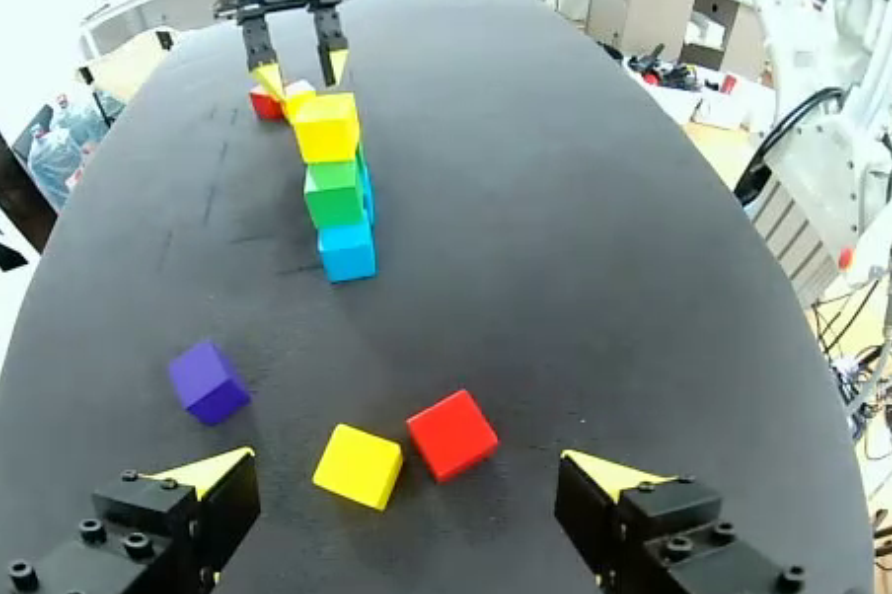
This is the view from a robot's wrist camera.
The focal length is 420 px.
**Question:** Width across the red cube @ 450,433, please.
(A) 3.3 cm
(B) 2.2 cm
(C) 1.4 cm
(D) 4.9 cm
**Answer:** A

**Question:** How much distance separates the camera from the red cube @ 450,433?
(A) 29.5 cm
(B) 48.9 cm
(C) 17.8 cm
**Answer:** C

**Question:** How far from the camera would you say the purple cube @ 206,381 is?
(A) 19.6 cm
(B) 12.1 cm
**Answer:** A

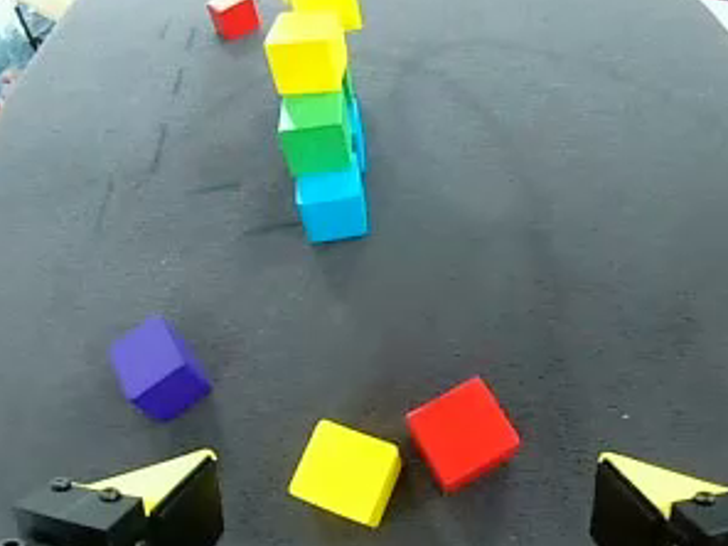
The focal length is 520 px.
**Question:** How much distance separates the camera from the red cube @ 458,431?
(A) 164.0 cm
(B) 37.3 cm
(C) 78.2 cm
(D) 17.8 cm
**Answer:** D

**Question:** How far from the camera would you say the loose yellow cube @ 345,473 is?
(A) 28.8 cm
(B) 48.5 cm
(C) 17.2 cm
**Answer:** C

